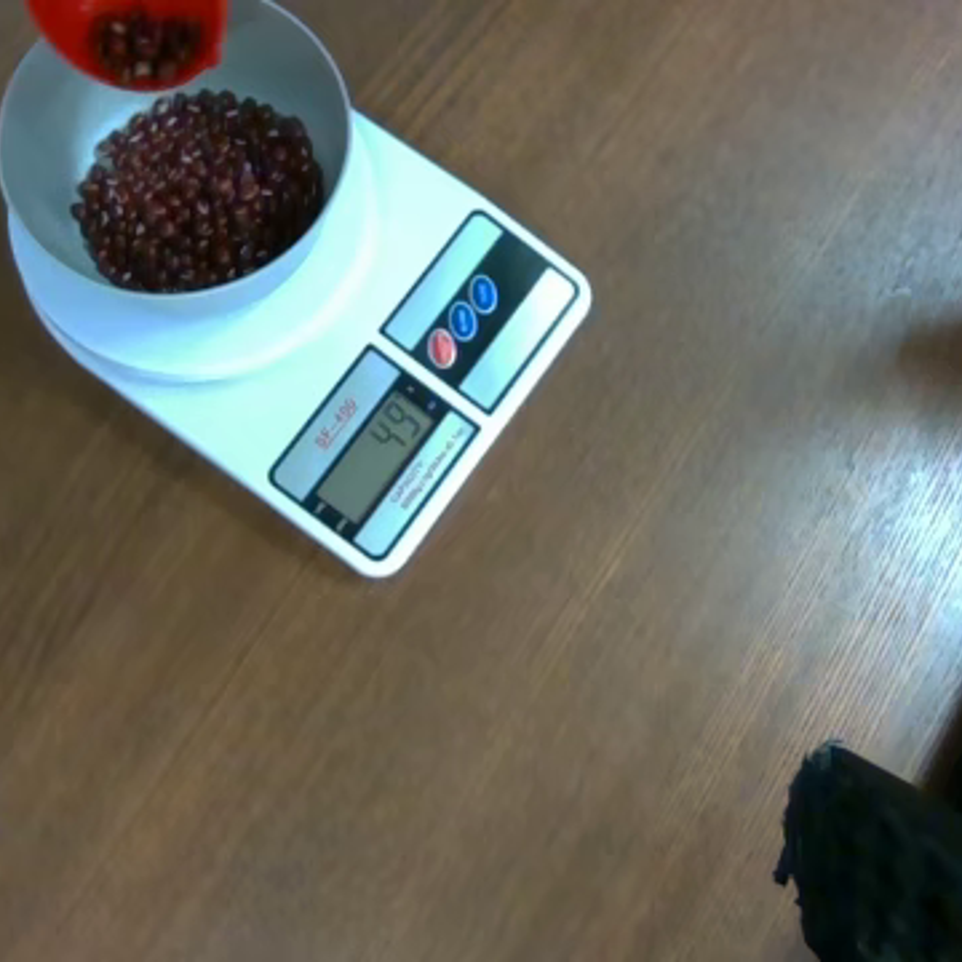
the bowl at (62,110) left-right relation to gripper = left
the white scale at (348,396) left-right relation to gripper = left
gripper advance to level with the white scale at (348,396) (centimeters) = 25.1
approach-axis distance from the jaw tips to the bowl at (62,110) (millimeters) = 275
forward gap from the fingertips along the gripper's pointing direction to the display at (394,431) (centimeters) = 24.6
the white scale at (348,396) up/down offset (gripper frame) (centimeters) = 4.8 down
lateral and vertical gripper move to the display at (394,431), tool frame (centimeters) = 0.2 left and 6.0 down
